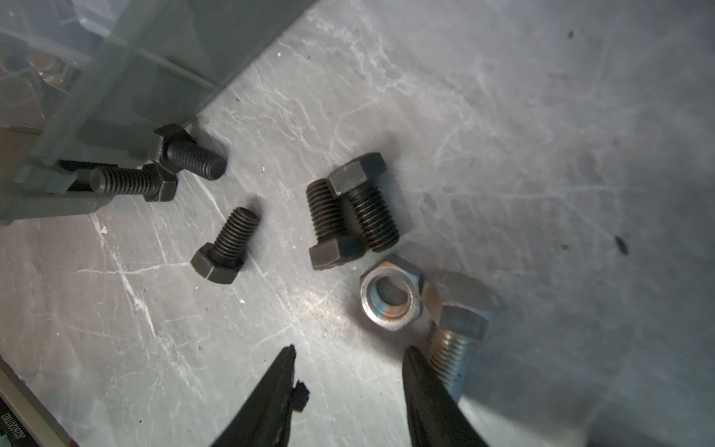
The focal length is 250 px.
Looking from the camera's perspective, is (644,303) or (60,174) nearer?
(644,303)

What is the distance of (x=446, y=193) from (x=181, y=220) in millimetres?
153

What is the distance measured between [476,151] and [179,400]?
224 mm

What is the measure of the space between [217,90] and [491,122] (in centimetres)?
13.3

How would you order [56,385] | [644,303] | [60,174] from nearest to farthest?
[644,303] < [60,174] < [56,385]

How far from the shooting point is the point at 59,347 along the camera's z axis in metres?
0.227

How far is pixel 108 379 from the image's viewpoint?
0.653ft

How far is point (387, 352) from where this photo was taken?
111 millimetres

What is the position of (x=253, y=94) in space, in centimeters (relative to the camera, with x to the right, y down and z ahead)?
(-4.9, -5.9, 12.9)

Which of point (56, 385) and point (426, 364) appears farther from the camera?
point (56, 385)

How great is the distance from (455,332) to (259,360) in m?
0.111

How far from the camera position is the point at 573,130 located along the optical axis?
0.082 metres

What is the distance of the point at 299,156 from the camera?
0.397ft

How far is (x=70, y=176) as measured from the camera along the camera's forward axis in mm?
135

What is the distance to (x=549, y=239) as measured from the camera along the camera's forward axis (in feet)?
0.283

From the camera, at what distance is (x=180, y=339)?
163 mm

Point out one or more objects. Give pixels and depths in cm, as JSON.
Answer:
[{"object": "silver hex bolt", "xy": [456, 321], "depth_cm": 7.7}, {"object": "silver nut", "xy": [390, 298], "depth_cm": 10.9}]

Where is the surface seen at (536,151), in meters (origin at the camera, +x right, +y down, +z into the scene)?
(0.064, -0.021, 0.086)
